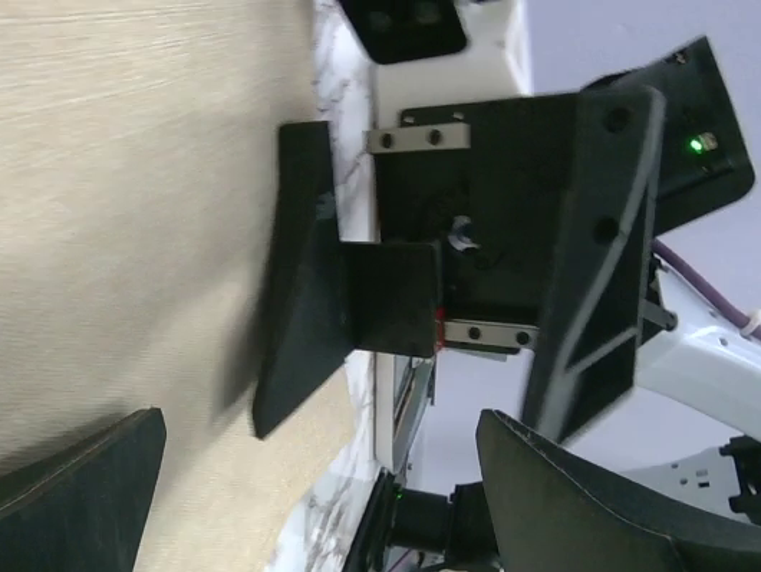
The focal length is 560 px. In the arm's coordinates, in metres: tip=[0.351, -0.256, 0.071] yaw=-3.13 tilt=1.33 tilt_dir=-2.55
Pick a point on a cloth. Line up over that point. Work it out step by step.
Cloth: pixel (78, 147)
Going straight down, the gripper lands at: (146, 401)
Error right in the picture ≈ -0.017 m
Error up in the picture ≈ 0.069 m
Picture right, in the arm's axes = (cos(yaw), sin(yaw)) = (cos(-3.13), sin(-3.13)) = (-1.000, -0.012)
Picture up, in the arm's axes = (-sin(yaw), cos(yaw)) = (0.012, -1.000)
Move = error right × picture right + error up × picture up = -0.017 × (-1.000, -0.012) + 0.069 × (0.012, -1.000) = (0.018, -0.069) m
Goal = tip + move = (0.351, -0.256) + (0.018, -0.069) = (0.369, -0.325) m
Length of the move = √(0.018² + (-0.069)²) = 0.071 m
Lined up before moving (within 0.02 m)? 0.071 ≥ 0.02, so no
